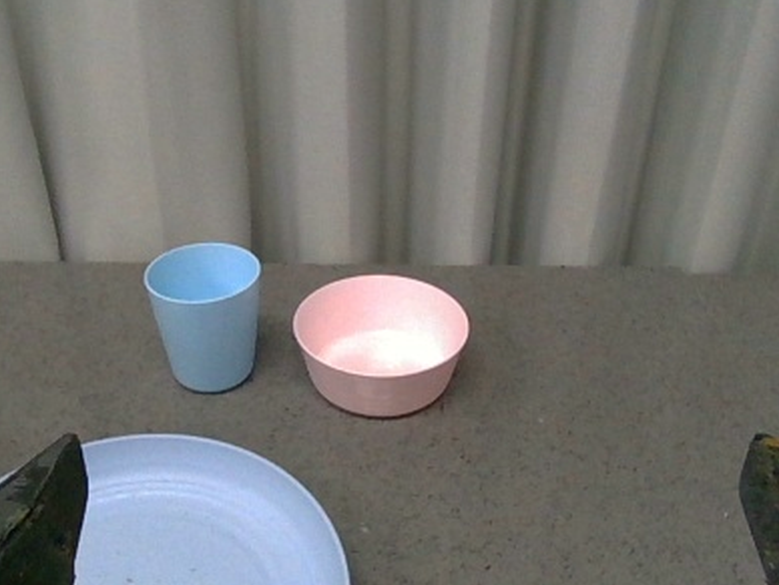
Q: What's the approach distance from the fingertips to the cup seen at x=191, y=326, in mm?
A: I'd say 354 mm.
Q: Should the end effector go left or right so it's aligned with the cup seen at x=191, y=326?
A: I'm going with left.
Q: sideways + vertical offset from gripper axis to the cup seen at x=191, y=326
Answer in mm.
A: Move the gripper 100 mm to the left and 218 mm down.
